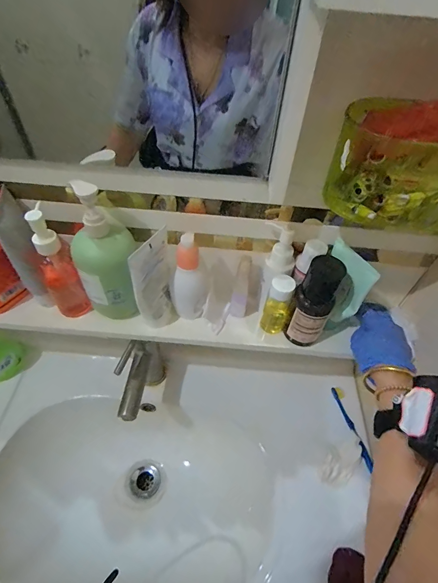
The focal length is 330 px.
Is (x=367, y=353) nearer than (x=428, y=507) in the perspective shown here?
No

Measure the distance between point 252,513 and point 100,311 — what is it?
456 mm

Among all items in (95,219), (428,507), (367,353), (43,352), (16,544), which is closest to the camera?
(428,507)

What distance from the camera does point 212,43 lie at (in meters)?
0.69

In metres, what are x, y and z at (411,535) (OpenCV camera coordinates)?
(0.152, 0.193, 0.257)

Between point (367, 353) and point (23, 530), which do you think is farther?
point (23, 530)

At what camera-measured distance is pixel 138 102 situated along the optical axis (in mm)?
783

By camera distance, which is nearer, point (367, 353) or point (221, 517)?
point (367, 353)

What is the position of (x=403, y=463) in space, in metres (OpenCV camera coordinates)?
(0.167, 0.156, 0.294)

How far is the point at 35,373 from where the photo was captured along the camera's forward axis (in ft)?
2.15

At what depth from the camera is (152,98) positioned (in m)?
0.75

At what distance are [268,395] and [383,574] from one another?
1.325ft

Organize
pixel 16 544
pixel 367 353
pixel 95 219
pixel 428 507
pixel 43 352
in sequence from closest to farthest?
pixel 428 507, pixel 95 219, pixel 367 353, pixel 16 544, pixel 43 352

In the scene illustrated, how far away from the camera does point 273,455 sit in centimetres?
62.0

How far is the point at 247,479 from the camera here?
617mm

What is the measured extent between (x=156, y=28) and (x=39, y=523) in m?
0.99

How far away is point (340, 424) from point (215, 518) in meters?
0.29

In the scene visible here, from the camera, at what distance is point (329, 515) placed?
0.51 metres

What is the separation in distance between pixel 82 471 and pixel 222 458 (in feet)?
0.88

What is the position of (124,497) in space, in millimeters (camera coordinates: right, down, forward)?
(-181, 394, 621)

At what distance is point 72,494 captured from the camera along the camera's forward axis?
60.0 cm

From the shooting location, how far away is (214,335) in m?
0.46

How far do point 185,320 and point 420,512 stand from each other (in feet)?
1.08
